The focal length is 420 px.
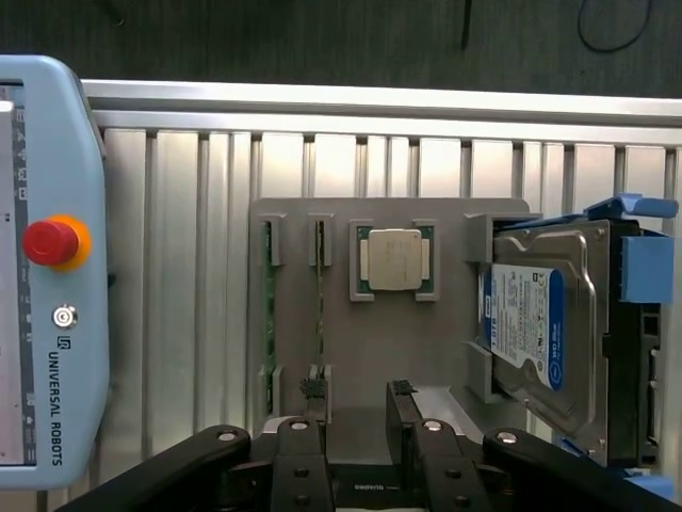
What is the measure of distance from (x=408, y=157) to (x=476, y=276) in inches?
4.09

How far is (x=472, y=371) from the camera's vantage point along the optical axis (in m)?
0.304

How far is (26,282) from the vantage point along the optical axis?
28.3 cm

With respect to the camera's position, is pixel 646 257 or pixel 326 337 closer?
pixel 646 257

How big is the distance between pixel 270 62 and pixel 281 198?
985 mm

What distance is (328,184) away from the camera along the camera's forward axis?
318 millimetres

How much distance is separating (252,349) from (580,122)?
1.019 feet

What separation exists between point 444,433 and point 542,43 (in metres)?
1.379

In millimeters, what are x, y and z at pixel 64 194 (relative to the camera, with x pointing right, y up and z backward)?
(-183, 44, -276)

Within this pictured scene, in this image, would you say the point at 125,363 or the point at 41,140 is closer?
the point at 41,140

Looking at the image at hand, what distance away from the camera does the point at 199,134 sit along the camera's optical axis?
318mm

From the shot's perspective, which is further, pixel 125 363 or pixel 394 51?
pixel 394 51

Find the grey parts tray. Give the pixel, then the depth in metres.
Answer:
(415, 340), 0.314 metres

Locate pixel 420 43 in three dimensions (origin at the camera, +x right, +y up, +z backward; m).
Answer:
(0.224, 0.608, -1.164)

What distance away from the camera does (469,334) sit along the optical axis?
0.315 metres

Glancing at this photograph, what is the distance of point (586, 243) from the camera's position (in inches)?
7.02

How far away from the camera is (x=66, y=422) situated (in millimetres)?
285

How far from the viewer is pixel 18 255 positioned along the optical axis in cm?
28.2
